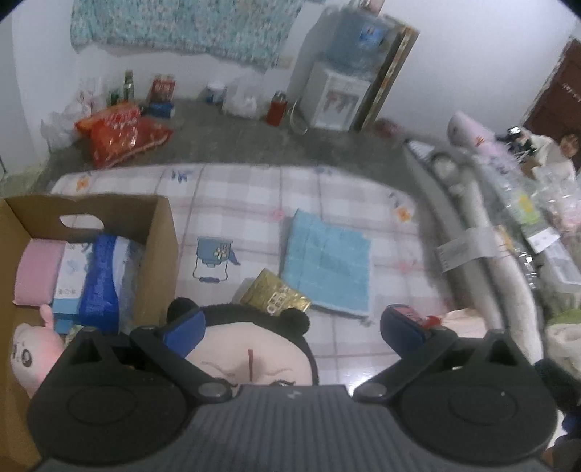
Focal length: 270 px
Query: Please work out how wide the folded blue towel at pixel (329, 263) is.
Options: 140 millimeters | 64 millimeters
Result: 140 millimeters
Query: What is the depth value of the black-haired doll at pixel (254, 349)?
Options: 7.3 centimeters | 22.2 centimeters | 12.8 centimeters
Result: 22.2 centimeters
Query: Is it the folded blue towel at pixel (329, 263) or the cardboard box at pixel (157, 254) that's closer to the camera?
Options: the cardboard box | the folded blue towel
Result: the cardboard box
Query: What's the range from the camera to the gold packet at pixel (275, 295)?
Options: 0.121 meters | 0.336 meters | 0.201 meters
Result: 0.336 meters
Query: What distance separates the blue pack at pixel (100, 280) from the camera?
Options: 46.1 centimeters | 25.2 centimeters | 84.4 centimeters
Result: 25.2 centimeters
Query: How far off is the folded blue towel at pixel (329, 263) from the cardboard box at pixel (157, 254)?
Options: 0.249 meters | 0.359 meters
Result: 0.249 meters
